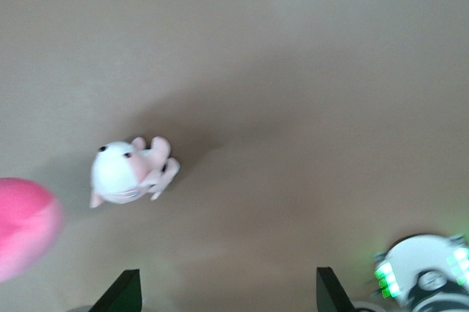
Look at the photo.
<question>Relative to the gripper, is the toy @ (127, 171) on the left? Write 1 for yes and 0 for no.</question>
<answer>1</answer>
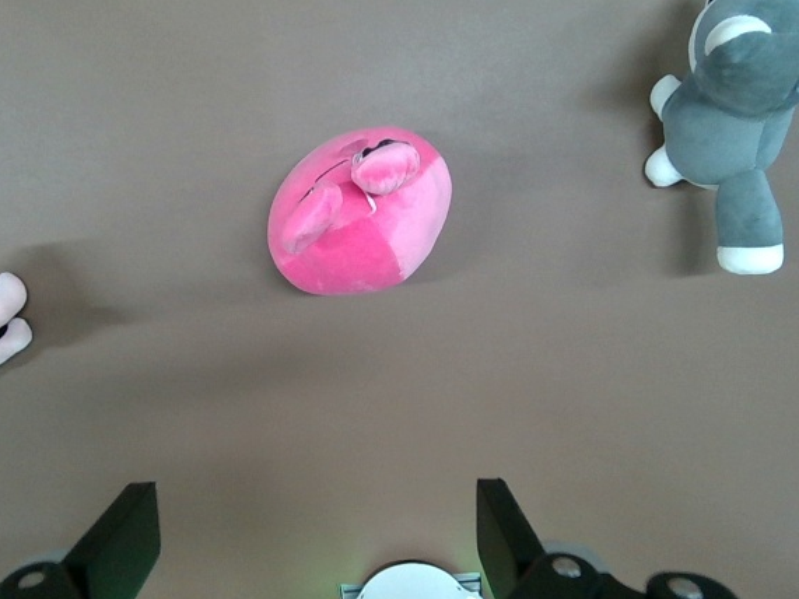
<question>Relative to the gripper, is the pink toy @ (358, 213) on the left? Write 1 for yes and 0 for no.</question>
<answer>0</answer>
